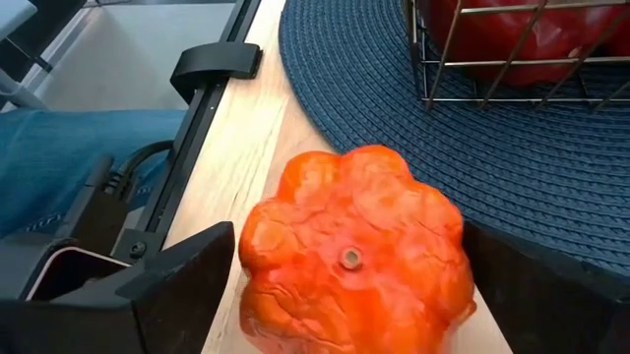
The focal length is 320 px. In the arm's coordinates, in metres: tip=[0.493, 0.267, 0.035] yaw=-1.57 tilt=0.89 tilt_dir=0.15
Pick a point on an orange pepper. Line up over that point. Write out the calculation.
Orange pepper: at (355, 261)
Where the gripper would land: (346, 232)
Offset right in the picture ≈ 0.004 m
Offset up in the picture ≈ -0.015 m
Picture right, in the arm's axes = (cos(yaw), sin(yaw)) = (cos(-1.57), sin(-1.57)) = (0.001, -1.000)
Picture up, in the arm's axes = (-sin(yaw), cos(yaw)) = (1.000, 0.001)
Move = offset right × picture right + offset up × picture up = 0.004 × (0.001, -1.000) + (-0.015) × (1.000, 0.001) = (-0.015, -0.004) m
Target = tip + move = (0.493, 0.267) + (-0.015, -0.004) = (0.478, 0.263) m
Length of the move = √((-0.015)² + (-0.004)²) = 0.016 m
Lined up already (within 0.02 m)? 0.016 < 0.02, so yes
